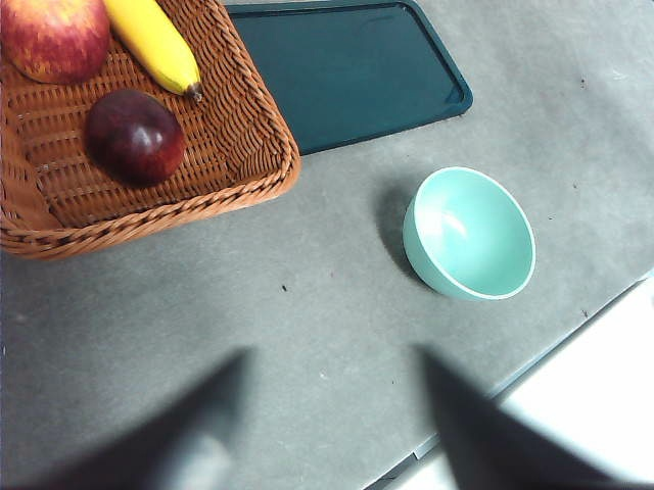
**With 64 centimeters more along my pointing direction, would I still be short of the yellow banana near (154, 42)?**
No.

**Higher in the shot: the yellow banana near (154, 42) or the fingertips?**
The yellow banana near (154, 42).

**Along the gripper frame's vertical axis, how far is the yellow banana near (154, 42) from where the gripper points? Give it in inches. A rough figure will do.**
4 inches up.

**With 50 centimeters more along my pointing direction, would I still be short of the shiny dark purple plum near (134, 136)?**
No.

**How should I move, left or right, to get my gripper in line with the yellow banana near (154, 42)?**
Left.

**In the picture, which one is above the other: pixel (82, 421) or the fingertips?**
The fingertips.

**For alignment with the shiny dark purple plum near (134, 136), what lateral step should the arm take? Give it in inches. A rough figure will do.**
5 inches left.

